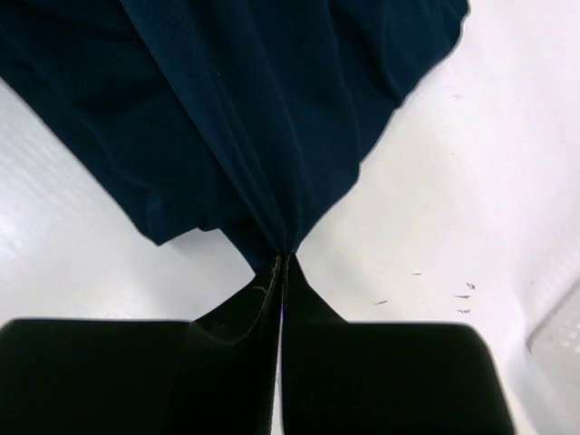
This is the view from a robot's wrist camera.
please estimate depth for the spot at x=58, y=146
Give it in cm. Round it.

19 centimetres from the camera.

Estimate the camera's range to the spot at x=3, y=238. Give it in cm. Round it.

About 18 centimetres from the camera.

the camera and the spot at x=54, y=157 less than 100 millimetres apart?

no

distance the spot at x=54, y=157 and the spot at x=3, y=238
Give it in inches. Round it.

About 2 inches.

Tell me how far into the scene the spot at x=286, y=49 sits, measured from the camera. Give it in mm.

Estimated at 205 millimetres.

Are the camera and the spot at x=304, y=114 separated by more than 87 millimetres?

yes

